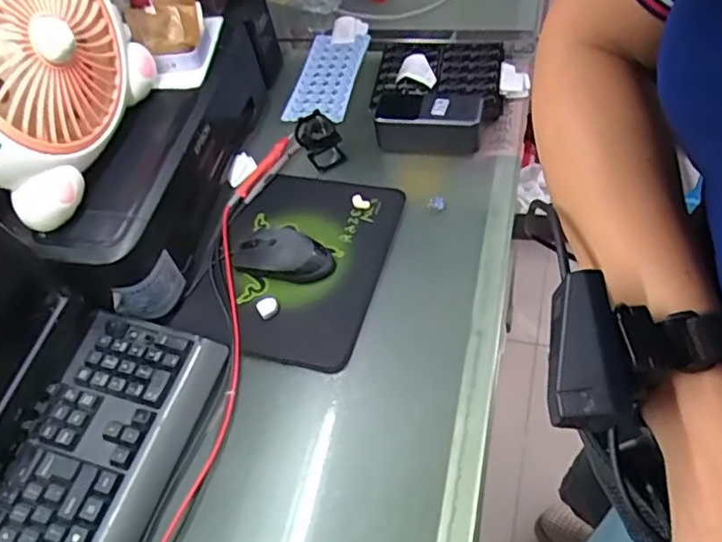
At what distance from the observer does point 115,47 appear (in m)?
0.622

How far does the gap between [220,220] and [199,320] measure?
0.474ft

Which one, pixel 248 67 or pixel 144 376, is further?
pixel 248 67

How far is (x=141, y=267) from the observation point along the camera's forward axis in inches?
23.61

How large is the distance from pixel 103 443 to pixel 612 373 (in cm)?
46.5

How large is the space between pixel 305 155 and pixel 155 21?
0.777ft

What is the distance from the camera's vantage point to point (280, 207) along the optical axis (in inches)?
29.09

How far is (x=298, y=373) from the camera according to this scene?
60.6 cm

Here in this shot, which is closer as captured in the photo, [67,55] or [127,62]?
[67,55]

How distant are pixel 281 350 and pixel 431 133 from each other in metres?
0.320

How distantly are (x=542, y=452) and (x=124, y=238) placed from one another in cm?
101.6

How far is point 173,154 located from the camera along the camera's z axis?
657mm

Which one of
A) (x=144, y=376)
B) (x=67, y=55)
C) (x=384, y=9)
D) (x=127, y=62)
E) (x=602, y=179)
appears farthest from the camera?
(x=384, y=9)

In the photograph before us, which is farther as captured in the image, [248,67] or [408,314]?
[248,67]

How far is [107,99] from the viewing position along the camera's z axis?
611mm

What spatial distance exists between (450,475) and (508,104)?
1.600 ft

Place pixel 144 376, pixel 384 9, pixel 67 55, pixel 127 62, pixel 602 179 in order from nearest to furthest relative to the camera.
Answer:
pixel 602 179, pixel 67 55, pixel 144 376, pixel 127 62, pixel 384 9

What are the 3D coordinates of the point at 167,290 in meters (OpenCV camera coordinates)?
(-0.204, 0.021, 0.640)

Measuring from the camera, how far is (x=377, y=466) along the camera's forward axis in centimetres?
53.3

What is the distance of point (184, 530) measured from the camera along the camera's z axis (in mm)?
524

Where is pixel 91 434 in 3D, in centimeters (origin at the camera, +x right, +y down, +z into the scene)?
(-24.8, 15.1, 55.8)

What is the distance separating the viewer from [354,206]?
2.350ft

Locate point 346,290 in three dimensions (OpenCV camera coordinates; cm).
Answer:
(-1.5, 2.1, 65.1)
